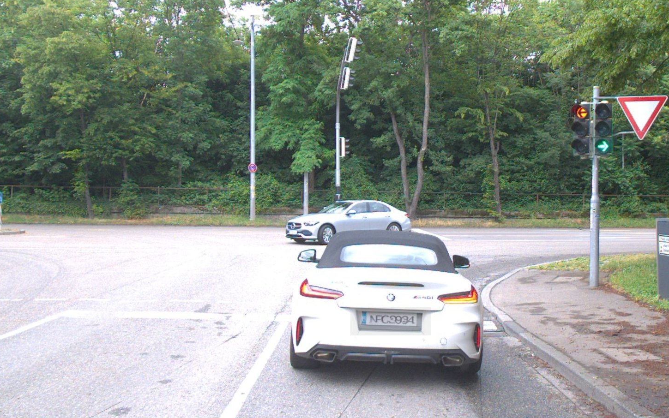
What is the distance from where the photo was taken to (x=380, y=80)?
37590mm

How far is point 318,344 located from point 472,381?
1515 mm

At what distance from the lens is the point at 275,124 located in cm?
3960

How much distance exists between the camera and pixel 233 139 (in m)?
41.2

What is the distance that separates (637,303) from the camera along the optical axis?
1103 centimetres

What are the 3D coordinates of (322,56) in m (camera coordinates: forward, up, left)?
(40.77, 7.95, 0.61)

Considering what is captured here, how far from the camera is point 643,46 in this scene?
13977 mm

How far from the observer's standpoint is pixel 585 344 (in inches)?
324

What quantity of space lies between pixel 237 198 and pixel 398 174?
886cm

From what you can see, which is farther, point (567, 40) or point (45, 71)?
point (45, 71)

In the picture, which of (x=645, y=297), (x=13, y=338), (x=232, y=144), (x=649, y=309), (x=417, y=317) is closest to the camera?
(x=417, y=317)

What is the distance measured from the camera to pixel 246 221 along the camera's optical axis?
3805 centimetres

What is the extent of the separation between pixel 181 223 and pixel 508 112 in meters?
17.6

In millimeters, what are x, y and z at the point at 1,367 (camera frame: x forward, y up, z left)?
(7238, -1432, 3137)

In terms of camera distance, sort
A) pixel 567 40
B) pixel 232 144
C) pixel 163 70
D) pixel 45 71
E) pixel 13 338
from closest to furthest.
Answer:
pixel 13 338 < pixel 567 40 < pixel 45 71 < pixel 163 70 < pixel 232 144

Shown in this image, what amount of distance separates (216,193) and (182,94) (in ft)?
17.5

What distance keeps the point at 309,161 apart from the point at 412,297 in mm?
31394

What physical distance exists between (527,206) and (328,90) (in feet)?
39.9

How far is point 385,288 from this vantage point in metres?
6.41

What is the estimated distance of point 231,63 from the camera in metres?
41.4

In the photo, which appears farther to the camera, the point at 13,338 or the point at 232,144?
the point at 232,144

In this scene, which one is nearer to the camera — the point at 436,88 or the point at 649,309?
the point at 649,309

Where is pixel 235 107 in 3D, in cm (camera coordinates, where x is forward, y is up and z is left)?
(4876, 626, 639)
